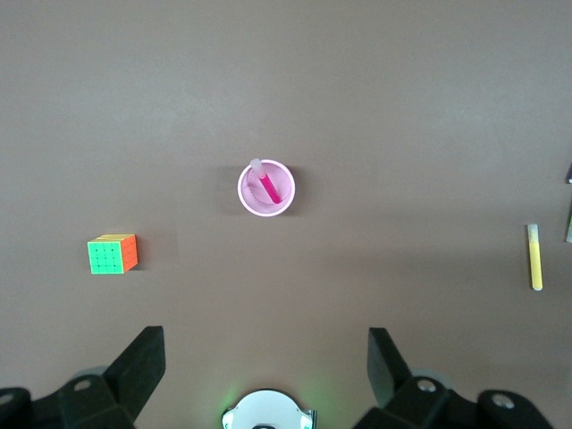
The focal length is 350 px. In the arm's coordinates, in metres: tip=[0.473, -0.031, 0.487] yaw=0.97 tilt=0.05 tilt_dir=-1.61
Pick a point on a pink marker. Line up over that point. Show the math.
Pink marker: pixel (256, 165)
Spot straight below the gripper: (294, 221)
Error right in the picture ≈ -0.053 m
Error up in the picture ≈ 0.101 m
Picture right, in the arm's axes = (cos(yaw), sin(yaw)) = (cos(0.97), sin(0.97)) = (0.565, 0.825)
Picture up, in the arm's axes = (-sin(yaw), cos(yaw)) = (-0.825, 0.565)
Move = error right × picture right + error up × picture up = -0.053 × (0.565, 0.825) + 0.101 × (-0.825, 0.565) = (-0.113, 0.013) m
Target = tip + move = (0.473, -0.031) + (-0.113, 0.013) = (0.360, -0.018) m
Distance to move = √((-0.113)² + 0.013²) = 0.114 m
Lined up before the move (within 0.02 m)? 0.114 ≥ 0.02, so no
